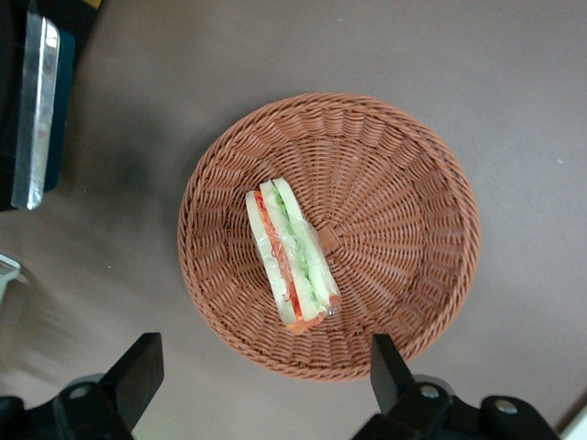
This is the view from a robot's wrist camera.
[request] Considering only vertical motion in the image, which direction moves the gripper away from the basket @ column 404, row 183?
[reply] Down
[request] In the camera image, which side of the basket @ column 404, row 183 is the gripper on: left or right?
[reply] Left
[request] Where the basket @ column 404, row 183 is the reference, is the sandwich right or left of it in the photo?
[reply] Left
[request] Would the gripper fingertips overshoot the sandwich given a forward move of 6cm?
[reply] No
